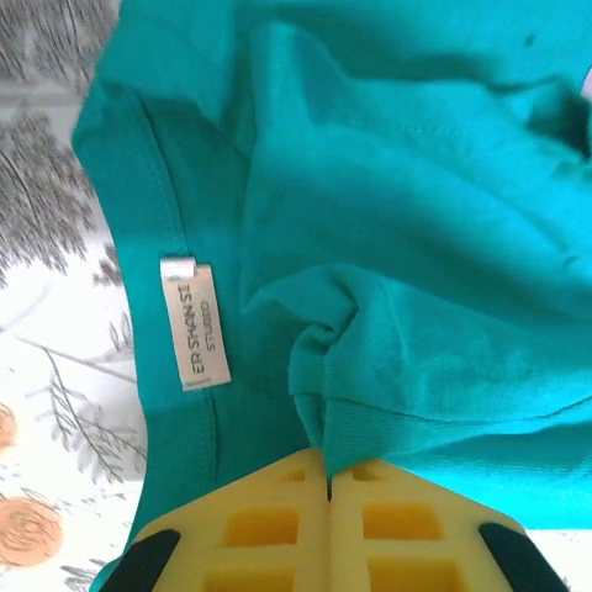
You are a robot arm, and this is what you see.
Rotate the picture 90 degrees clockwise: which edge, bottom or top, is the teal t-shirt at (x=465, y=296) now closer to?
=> Bottom
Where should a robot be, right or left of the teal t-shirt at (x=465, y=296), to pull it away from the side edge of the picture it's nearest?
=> Left
